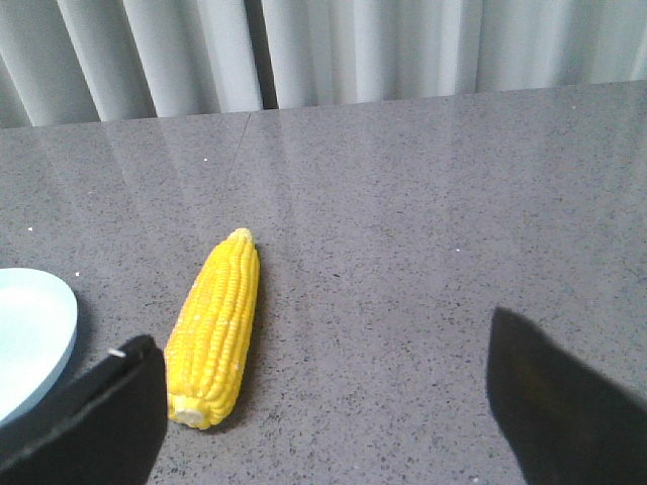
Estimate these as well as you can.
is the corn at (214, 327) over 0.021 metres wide yes
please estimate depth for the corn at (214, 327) Maybe 317 millimetres.
